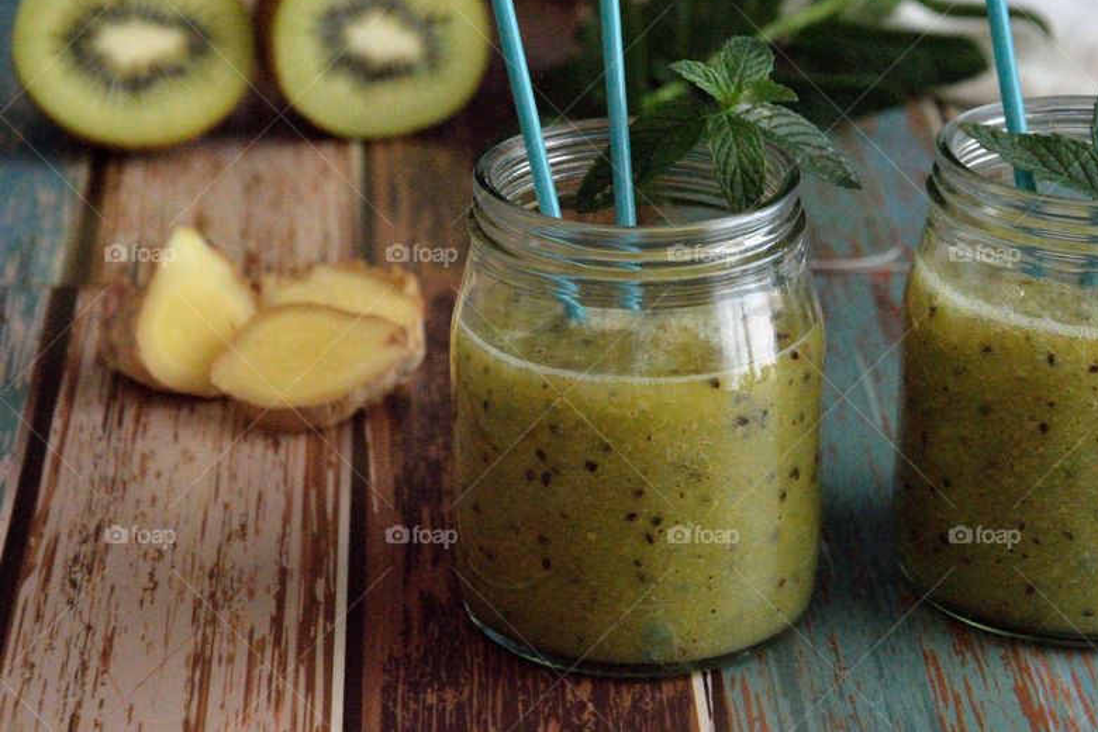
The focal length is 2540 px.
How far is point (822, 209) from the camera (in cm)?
74.0
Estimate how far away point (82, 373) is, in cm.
63.8
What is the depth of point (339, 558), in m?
0.57
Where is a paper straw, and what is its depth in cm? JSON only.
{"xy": [524, 93], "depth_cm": 49.9}
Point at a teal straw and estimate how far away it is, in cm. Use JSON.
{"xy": [615, 90], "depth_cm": 49.8}
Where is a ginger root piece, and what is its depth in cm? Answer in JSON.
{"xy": [311, 365], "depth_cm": 61.6}
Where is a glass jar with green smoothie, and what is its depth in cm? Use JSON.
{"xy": [636, 420], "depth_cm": 49.3}
